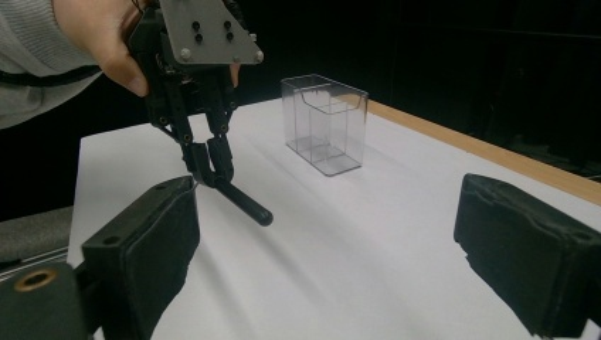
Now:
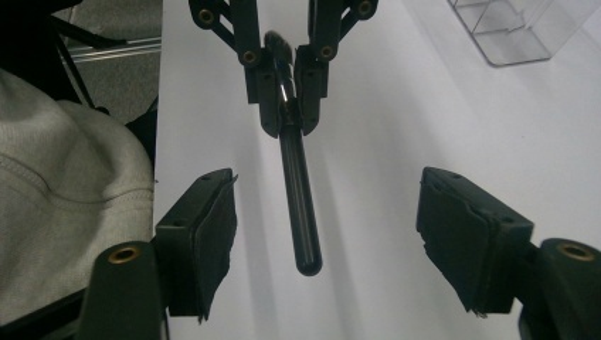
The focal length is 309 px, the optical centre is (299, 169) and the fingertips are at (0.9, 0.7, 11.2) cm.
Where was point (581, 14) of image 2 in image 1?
[361, 138]
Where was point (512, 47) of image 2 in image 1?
[337, 164]
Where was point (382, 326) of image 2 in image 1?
out of view
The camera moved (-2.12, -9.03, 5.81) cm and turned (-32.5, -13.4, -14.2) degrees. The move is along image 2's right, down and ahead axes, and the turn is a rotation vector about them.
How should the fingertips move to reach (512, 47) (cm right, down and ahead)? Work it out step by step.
Same point in image 1: (337, 164)
Lens distortion: small
With the camera's turn undone = (337, 164) rotated by (32.5, 13.4, 14.2) degrees = (457, -17)
Shift in y = -17 − 47 = -64 px
Pixels from centre = -17 − 169 = -186 px
Depth = (focal length × move down − pixels from centre × move ahead) ÷ shift = (309 × (-9.03) − (-186) × 5.81) ÷ (-64) = (-2790.27 − (-1080.66)) ÷ (-64) = -1709.61 ÷ (-64) = 26.7 cm
Right of the camera ≈ 18.6 cm
Down from the camera ≈ -10.7 cm
From the fingertips = (right, down, depth) − fingertips = (18.6, -10.7, 26.7) − (0.9, 0.7, 11.2) = (17.7, -11.4, 15.5) cm
Between the fingers? no
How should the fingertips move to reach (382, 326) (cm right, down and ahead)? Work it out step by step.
Same point in image 1: out of view, so can't triangulate
Depth ≈ 17.5 cm
Right of the camera = (x − centre x) × depth ÷ focal length = (382 − 299) × 17.5 ÷ 309 = 4.7 cm
Down from the camera = (y − centre y) × depth ÷ focal length = (326 − 169) × 17.5 ÷ 309 = 8.9 cm
From the fingertips = (right, down, depth) − fingertips = (4.7, 8.9, 17.5) − (0.9, 0.7, 11.2) = (3.8, 8.2, 6.3) cm
Between the fingers? no
